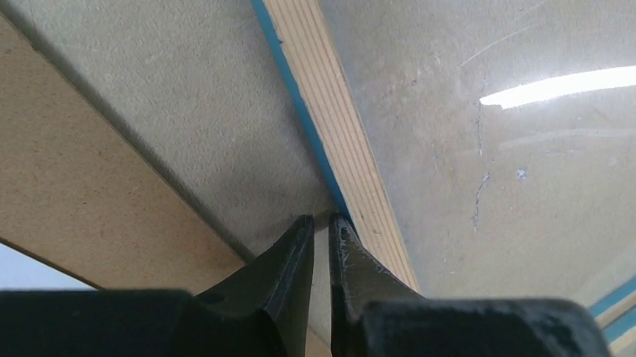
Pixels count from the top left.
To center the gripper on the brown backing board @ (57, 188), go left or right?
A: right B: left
B

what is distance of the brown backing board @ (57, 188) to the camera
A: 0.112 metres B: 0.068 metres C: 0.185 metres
A

